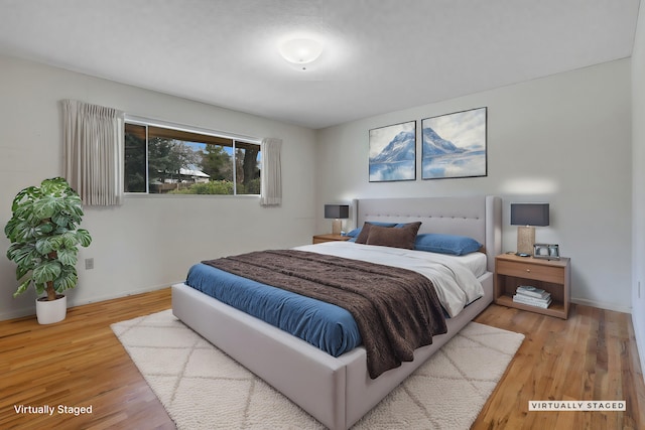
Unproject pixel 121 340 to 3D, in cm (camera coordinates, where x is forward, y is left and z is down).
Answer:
(261, 173, 108)

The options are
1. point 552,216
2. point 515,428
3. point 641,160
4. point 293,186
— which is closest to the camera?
point 515,428

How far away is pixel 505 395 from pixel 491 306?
172cm

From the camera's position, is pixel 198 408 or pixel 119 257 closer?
pixel 198 408

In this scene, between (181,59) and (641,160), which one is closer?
(641,160)

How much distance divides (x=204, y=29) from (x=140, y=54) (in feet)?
2.92

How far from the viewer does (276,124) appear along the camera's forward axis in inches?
213

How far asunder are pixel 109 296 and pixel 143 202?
1205 millimetres

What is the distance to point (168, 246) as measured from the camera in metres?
4.17

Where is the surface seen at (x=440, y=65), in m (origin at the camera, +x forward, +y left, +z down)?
(3.19, -1.25, -1.57)

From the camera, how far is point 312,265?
9.36 ft

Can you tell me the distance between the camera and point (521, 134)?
3645 mm

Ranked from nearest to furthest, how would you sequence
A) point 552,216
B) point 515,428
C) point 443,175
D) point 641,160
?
point 515,428, point 641,160, point 552,216, point 443,175

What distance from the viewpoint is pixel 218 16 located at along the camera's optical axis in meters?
2.36

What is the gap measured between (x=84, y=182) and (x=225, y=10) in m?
2.54

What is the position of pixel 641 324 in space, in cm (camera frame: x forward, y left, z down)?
(226, -238, 82)

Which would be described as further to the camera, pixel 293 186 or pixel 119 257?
pixel 293 186

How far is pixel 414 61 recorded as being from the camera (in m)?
3.11

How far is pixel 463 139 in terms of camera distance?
4.10 m

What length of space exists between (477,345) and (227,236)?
367cm

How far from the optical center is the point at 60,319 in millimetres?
3033

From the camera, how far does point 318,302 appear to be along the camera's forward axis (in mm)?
1915

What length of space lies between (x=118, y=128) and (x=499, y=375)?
4.58 m
